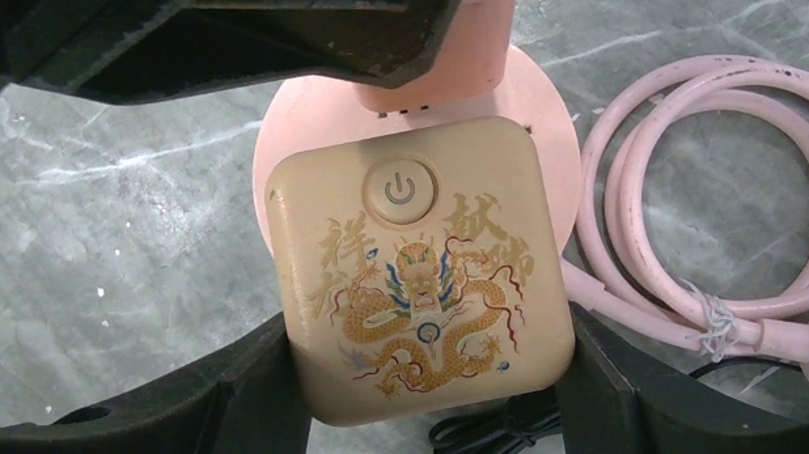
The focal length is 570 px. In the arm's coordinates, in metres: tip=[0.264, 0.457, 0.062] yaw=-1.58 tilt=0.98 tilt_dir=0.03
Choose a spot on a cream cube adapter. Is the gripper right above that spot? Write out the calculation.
Cream cube adapter: pixel (427, 319)
Where the gripper would land: (441, 313)
Error right in the image: about 0.001 m
Error up in the image: about 0.000 m
Image right, in the arm's axes = (cos(yaw), sin(yaw)) = (cos(-1.58), sin(-1.58)) = (-0.009, -1.000)
Image up, in the arm's axes = (-sin(yaw), cos(yaw)) = (1.000, -0.009)
Move = error right * image right + error up * image up = 0.001 * (-0.009, -1.000) + 0.000 * (1.000, -0.009) = (0.000, -0.001) m
Target = tip + move = (0.264, 0.457) + (0.000, -0.001) = (0.264, 0.456) m
Distance to move = sqrt(0.000^2 + (-0.001)^2) = 0.001 m
Lined up (within 0.02 m)? 0.001 < 0.02, so yes
